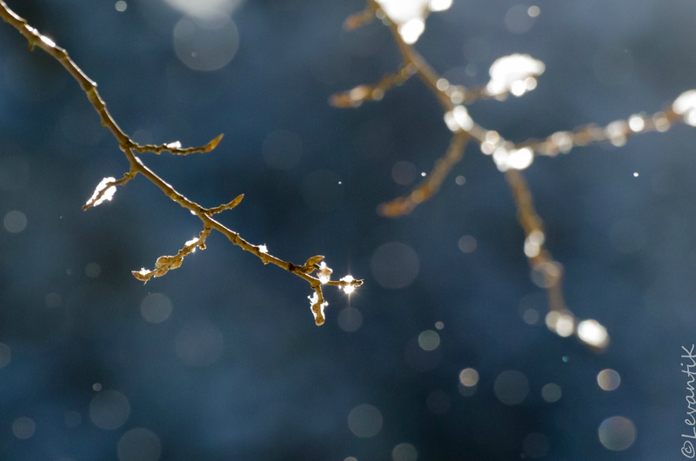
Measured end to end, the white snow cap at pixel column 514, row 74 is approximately 2.4 centimetres.
